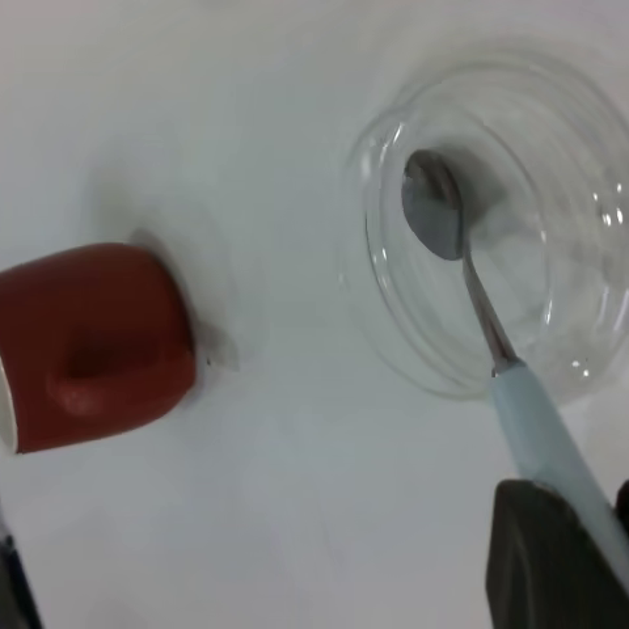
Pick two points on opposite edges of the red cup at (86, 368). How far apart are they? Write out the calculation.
Actual size ≈ 8.7 cm
Edge pixels: (54, 254), (106, 436)
Size in the image = √((106 − 54)² + (436 − 254)²) = 189 px
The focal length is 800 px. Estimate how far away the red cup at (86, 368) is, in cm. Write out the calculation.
Distance = focal length × actual size ÷ size in the image = 800 × 8.7 ÷ 189 = 36.8 cm
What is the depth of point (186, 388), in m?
0.377
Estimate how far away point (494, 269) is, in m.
0.210
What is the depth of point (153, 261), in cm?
38.1
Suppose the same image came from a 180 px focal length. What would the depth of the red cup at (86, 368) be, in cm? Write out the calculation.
Distance = focal length × actual size ÷ size in the image = 180 × 8.7 ÷ 189 = 8.3 cm
